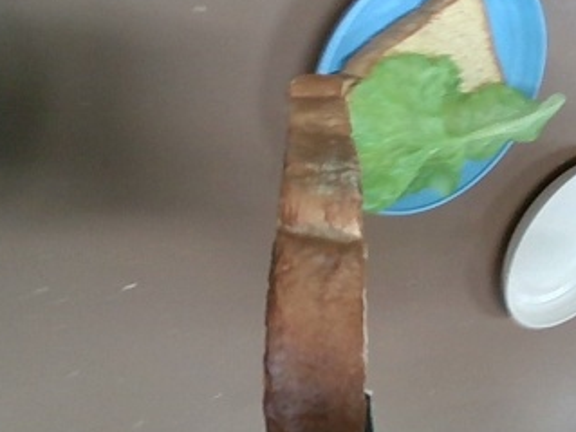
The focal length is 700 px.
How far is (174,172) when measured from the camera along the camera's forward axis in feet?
1.474

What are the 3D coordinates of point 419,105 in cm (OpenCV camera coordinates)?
(8.8, -7.3, 45.7)

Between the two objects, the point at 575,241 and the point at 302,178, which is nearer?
the point at 302,178

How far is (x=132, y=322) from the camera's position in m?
0.497

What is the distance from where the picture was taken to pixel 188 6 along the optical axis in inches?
15.58

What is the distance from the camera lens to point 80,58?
385 millimetres

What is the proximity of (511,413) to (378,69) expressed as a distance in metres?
0.551

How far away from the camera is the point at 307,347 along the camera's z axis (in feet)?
0.384

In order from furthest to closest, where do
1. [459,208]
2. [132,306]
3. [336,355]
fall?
[459,208] → [132,306] → [336,355]

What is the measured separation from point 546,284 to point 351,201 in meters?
0.635

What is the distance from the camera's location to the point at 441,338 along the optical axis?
0.680 meters

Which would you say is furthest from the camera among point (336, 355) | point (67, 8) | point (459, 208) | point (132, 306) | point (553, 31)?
point (459, 208)

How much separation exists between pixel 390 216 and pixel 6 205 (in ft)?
0.922

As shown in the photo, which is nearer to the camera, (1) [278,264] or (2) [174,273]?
(1) [278,264]

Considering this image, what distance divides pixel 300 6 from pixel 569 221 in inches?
15.42

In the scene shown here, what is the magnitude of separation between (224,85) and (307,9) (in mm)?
70

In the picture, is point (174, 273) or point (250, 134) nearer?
point (250, 134)

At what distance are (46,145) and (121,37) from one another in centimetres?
7.4

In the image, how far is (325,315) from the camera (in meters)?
0.117

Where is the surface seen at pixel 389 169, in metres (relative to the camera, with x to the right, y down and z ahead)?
(0.069, -0.032, 0.472)

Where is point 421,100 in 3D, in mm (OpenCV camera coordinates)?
(89, -77, 456)

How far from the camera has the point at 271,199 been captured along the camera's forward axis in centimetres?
49.5

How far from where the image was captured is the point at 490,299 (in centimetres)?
68.5
